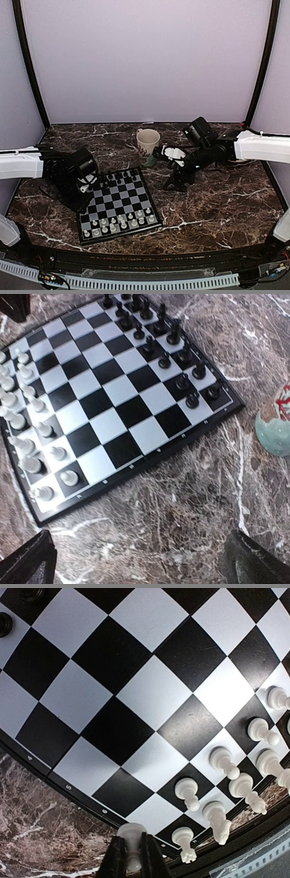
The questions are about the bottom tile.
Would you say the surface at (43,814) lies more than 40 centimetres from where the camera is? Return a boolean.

false

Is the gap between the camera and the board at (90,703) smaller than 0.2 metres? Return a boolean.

true

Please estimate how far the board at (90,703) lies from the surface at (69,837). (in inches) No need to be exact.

The distance is about 5 inches.

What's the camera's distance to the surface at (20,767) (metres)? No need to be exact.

0.14 metres or so.

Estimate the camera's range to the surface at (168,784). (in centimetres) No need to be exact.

14 centimetres.

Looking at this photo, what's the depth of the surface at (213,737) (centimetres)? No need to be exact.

It's roughly 13 centimetres from the lens.

